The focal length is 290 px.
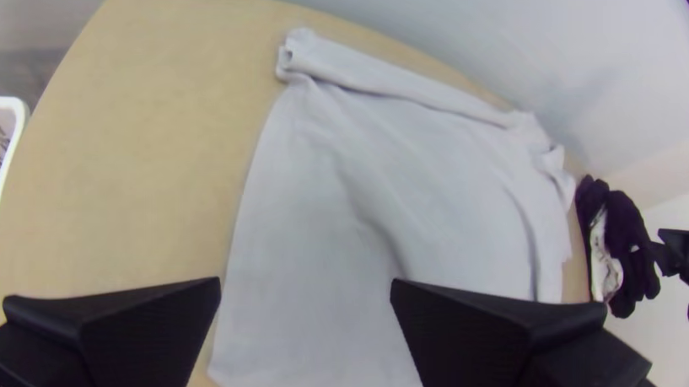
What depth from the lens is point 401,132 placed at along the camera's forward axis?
34.0 centimetres

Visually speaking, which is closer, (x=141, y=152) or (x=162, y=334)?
(x=162, y=334)

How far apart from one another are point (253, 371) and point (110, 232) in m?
0.173

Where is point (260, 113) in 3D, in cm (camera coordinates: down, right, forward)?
(-8.1, -8.2, 27.4)

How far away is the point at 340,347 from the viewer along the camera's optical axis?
240 millimetres

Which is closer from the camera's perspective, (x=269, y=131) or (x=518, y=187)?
(x=269, y=131)

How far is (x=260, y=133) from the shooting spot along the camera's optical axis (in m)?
0.268

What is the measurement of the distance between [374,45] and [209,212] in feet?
1.021

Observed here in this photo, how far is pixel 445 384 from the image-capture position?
0.224 feet

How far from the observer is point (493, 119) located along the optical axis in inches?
17.37

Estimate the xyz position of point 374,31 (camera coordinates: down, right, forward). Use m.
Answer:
(-0.241, 0.052, 0.386)

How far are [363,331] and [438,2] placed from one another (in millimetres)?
442

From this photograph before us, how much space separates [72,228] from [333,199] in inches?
9.88

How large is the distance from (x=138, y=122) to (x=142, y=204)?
0.274 ft

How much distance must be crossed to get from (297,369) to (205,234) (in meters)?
0.143

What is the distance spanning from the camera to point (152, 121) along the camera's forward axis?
0.227m

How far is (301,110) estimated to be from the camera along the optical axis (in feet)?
0.961

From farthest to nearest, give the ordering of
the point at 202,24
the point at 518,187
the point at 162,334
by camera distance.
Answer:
the point at 518,187, the point at 202,24, the point at 162,334

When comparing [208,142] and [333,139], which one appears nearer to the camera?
[208,142]

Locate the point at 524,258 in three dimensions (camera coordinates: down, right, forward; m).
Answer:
(0.094, 0.283, 0.383)

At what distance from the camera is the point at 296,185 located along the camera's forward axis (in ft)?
0.876

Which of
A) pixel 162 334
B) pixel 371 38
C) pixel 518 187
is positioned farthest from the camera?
pixel 518 187

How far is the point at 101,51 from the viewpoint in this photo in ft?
0.718
